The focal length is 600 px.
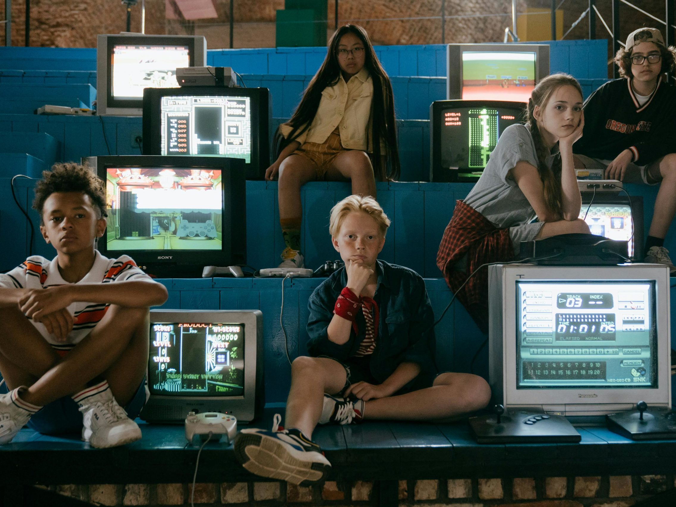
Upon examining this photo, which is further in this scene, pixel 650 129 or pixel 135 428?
pixel 650 129

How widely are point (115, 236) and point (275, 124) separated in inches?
65.8

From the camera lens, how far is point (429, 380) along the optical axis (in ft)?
7.45

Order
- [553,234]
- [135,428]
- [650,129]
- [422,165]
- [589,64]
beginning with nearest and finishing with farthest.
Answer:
1. [135,428]
2. [553,234]
3. [650,129]
4. [422,165]
5. [589,64]

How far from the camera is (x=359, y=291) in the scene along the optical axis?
2.16 m

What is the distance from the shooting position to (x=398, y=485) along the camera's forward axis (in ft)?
6.49

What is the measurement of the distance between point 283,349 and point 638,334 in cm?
136

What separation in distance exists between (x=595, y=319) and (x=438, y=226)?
123cm

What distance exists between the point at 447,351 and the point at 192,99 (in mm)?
2112

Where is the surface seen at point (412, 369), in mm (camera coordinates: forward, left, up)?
(2215, -277, -431)

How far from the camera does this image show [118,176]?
2666mm

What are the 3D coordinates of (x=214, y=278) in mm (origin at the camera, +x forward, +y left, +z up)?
(2555, 529, -105)

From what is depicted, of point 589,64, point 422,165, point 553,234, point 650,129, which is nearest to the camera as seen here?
point 553,234

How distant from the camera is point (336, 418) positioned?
6.93 feet

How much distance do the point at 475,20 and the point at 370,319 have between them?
338 inches

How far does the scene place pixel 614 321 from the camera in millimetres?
2139

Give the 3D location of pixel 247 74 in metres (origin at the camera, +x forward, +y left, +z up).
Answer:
(6.12, 0.93, 1.84)

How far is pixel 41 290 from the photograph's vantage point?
5.81 ft

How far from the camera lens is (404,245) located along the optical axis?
3.20 meters

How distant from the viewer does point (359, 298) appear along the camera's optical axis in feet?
7.28

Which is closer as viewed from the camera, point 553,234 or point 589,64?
point 553,234

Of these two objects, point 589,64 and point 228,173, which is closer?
point 228,173

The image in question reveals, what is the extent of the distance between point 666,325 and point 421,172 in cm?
224
